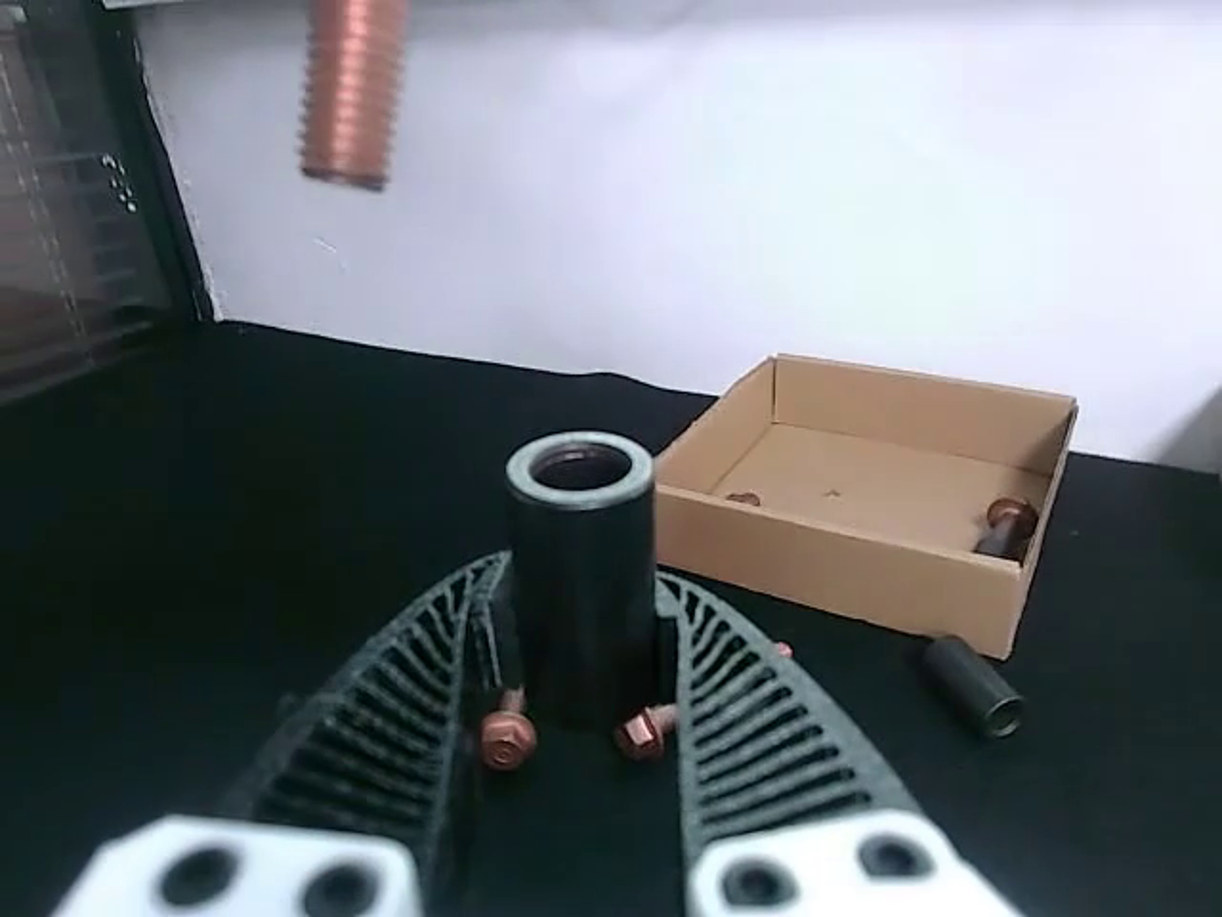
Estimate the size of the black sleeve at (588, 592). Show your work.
Actual size ≈ 4.2 cm
Edge pixels: (573, 433), (602, 731)
Size in pixels = √((602 − 573)² + (731 − 433)²) = 299 px
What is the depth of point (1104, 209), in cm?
39.7
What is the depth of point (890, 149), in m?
0.429
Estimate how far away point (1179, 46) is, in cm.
36.0
